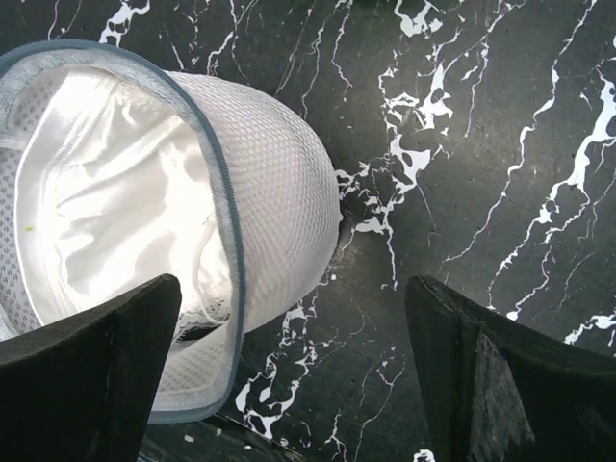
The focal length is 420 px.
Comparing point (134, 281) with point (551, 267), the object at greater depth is point (551, 267).
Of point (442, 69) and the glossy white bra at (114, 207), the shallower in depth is the glossy white bra at (114, 207).
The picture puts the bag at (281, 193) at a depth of 18.5 cm.
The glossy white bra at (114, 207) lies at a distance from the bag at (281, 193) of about 8.3 cm.
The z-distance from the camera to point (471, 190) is 26.6 cm.
